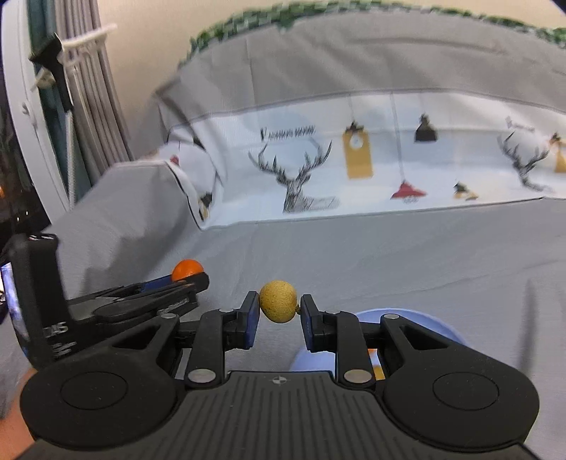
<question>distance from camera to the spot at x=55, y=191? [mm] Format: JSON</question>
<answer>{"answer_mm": 748}</answer>
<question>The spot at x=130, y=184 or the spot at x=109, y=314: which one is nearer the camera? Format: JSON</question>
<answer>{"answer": "spot at x=109, y=314"}</answer>
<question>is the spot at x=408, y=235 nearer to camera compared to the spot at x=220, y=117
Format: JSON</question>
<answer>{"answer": true}</answer>
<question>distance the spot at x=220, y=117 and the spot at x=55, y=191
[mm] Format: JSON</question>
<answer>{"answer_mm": 769}</answer>
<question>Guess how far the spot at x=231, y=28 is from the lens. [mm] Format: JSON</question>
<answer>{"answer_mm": 553}</answer>
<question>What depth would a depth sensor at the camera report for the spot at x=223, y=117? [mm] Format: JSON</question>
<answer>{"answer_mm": 581}</answer>
